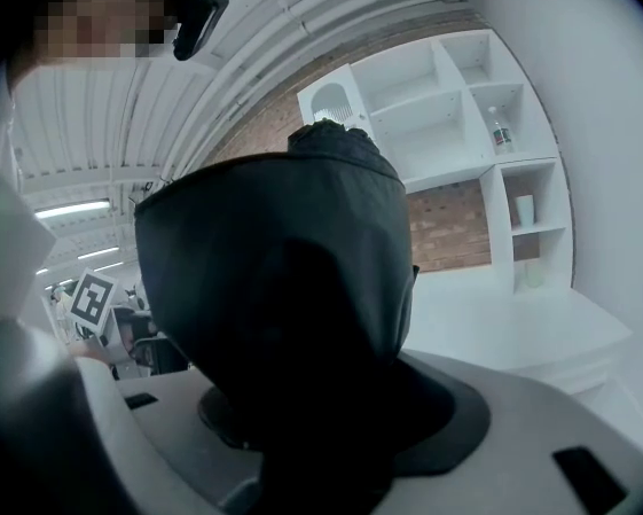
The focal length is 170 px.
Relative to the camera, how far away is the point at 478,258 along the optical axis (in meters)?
0.69

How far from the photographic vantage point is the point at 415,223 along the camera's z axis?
0.84 meters

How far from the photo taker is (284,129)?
1161 millimetres

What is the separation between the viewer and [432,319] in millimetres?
514

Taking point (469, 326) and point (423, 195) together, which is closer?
point (469, 326)

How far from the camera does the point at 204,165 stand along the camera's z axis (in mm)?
1866

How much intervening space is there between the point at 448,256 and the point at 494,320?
469 millimetres

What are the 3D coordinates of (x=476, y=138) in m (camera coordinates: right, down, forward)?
(0.576, -0.474, 0.445)

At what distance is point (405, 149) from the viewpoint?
2.381 ft

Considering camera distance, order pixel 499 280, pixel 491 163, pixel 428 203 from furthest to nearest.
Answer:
pixel 428 203 → pixel 499 280 → pixel 491 163

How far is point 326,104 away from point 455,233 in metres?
0.89

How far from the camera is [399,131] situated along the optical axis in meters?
0.69

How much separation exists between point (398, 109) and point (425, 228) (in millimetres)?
581

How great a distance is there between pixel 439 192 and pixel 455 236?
24.5 cm

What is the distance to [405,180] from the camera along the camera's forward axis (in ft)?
1.91

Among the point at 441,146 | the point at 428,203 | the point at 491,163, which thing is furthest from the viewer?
the point at 428,203

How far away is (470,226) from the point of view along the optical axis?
2.267 feet

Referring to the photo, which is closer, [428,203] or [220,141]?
[428,203]

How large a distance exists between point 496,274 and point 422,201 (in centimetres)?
51.1

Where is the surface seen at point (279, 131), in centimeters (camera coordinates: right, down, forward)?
(-34.5, -97.6, 119.3)

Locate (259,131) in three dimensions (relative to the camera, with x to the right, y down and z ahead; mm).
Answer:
(-548, -1077, 1300)

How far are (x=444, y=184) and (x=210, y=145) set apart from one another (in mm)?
2235

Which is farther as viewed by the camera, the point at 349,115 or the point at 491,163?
the point at 349,115
